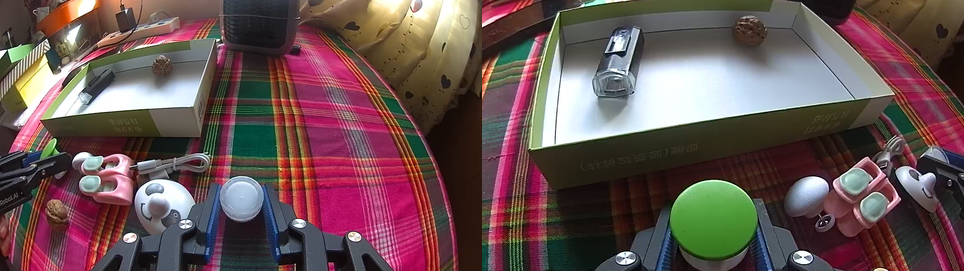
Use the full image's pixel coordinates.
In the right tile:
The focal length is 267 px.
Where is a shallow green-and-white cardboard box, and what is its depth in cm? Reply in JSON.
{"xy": [704, 144], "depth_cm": 13.4}
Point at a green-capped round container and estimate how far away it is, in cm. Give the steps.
Position in the image: (713, 220)
Edges: (673, 205), (750, 244)
Size in the image = √((750 - 673)² + (244 - 205)²) = 86 px
True size ≈ 3.3 cm
Distance from the camera = focal length × true size / size in the image = 267 × 3.3 / 86 = 10.2 cm
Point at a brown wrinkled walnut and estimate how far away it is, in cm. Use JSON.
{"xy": [749, 30], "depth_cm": 21.4}
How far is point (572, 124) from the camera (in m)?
0.150
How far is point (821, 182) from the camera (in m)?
0.126
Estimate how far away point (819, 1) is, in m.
0.278
